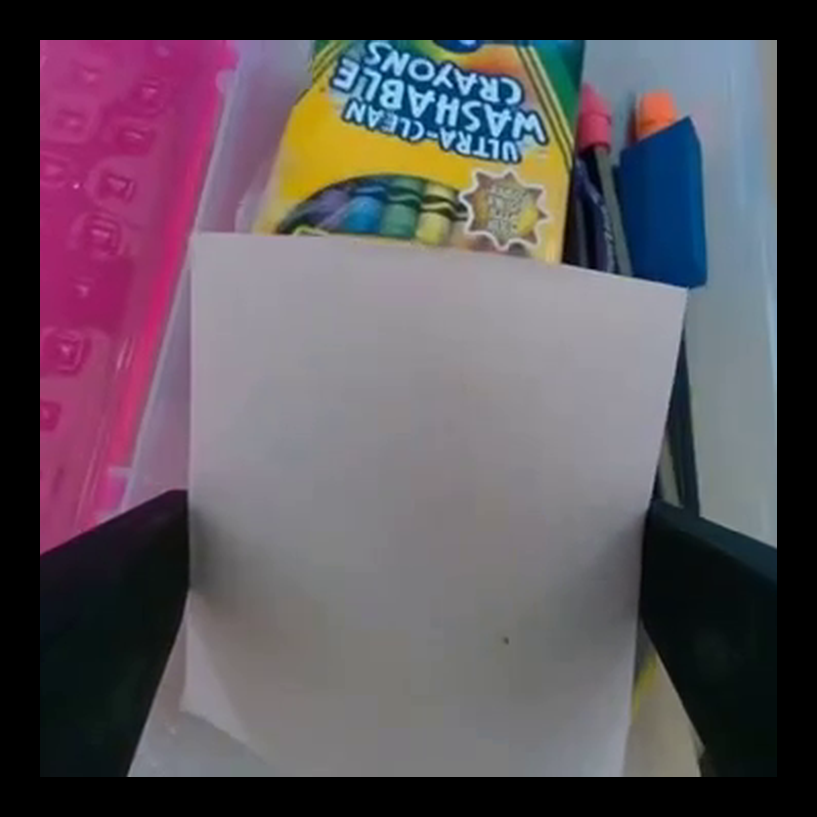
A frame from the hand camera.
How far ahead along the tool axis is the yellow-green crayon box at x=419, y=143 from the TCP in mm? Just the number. 74
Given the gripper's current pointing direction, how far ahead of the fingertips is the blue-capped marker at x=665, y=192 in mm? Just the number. 90
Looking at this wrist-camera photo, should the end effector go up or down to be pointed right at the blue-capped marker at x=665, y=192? up
